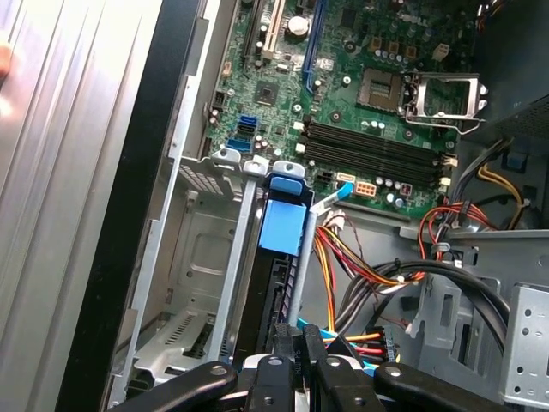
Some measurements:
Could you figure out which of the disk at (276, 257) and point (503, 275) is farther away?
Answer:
point (503, 275)
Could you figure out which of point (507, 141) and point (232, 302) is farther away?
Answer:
point (507, 141)
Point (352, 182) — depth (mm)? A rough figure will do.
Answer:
326 mm
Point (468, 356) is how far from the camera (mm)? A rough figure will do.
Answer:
320 mm
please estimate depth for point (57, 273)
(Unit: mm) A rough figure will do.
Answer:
325 mm
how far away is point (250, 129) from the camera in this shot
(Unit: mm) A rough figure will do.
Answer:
325 mm
